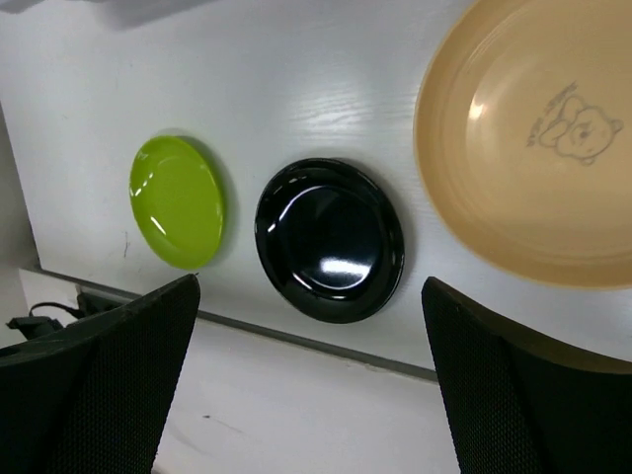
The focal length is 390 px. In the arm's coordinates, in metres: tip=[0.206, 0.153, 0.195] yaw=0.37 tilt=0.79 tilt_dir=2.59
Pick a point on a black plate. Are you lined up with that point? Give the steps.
Black plate: pixel (332, 240)
Where the gripper would land, going straight down: (431, 212)
Error right in the picture ≈ -0.092 m
Error up in the picture ≈ -0.039 m
Picture right, in the arm's axes = (cos(yaw), sin(yaw)) = (cos(0.37), sin(0.37)) = (0.932, 0.362)
Picture up, in the arm's axes = (-sin(yaw), cos(yaw)) = (-0.362, 0.932)
Move = error right × picture right + error up × picture up = -0.092 × (0.932, 0.362) + (-0.039) × (-0.362, 0.932) = (-0.072, -0.070) m
New position = tip + move = (0.206, 0.153) + (-0.072, -0.070) = (0.134, 0.083) m
Distance to move = √((-0.072)² + (-0.070)²) = 0.100 m
Lined up (within 0.02 m)? 0.100 ≥ 0.02, so no
